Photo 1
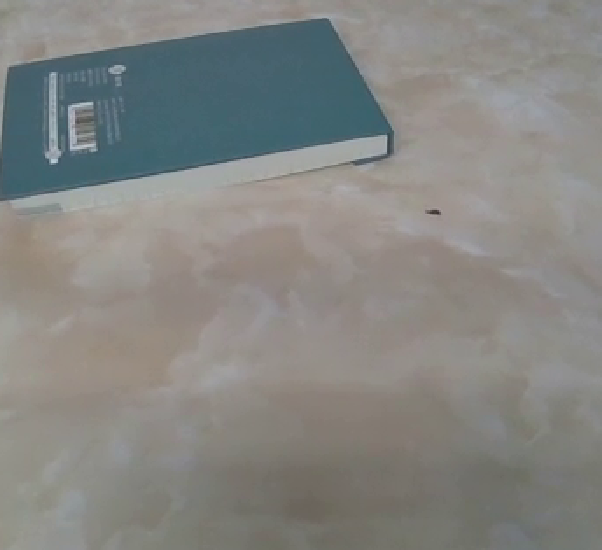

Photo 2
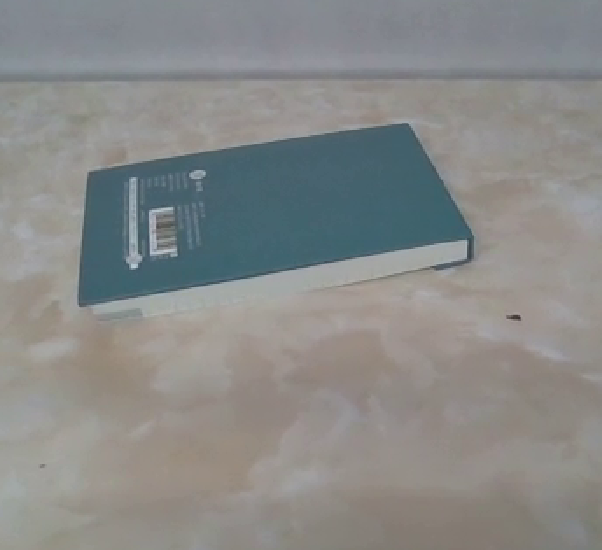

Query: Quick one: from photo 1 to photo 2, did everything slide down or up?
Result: Down
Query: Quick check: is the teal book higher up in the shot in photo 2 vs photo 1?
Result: No
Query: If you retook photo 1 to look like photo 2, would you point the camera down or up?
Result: Up
